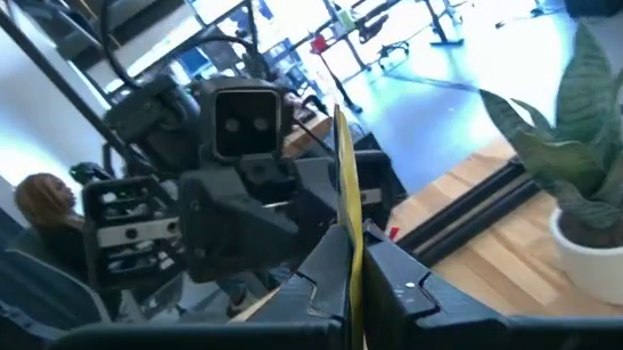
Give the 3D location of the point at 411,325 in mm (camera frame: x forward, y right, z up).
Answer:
(61, 17, -25)

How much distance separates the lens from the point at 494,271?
1.507ft

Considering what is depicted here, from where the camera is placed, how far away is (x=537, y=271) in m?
0.426

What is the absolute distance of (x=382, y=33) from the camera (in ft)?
13.852

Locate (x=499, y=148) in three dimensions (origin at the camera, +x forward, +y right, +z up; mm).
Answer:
(656, 339, 47)

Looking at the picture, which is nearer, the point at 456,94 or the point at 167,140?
the point at 167,140

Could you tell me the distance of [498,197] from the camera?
1.771 feet

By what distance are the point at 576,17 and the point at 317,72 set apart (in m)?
2.453

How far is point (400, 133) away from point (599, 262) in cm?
280.5

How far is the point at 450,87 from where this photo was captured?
323.8 cm

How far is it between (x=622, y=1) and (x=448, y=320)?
11.907ft

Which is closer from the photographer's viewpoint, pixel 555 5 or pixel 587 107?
pixel 587 107

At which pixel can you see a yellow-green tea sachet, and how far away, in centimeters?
(346,196), 9.8 centimeters

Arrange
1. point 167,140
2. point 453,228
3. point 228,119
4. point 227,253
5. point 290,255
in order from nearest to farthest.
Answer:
1. point 290,255
2. point 227,253
3. point 228,119
4. point 167,140
5. point 453,228

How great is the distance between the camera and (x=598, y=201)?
0.308 metres

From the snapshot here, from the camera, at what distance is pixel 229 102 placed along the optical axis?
8.89 inches

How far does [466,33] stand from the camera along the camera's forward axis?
162.47 inches

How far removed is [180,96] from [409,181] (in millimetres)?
2213
